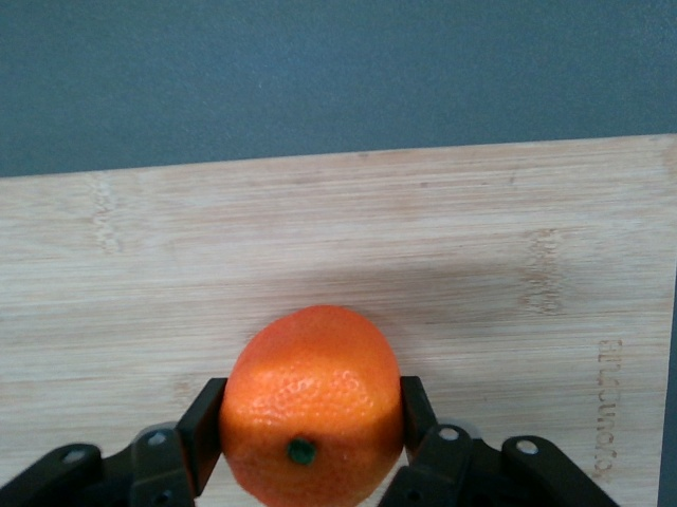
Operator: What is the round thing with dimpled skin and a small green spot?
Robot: An orange or similar citrus fruit
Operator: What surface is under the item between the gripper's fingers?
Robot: A light wooden board
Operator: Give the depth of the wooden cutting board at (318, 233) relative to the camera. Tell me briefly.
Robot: I'd say 0.171 m.
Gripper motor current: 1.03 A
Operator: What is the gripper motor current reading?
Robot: The gripper motor current is 1.03 A.
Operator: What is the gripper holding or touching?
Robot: The gripper has its two fingers on either side of an orange citrus fruit.
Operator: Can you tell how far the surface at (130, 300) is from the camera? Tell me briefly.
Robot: About 0.178 m.
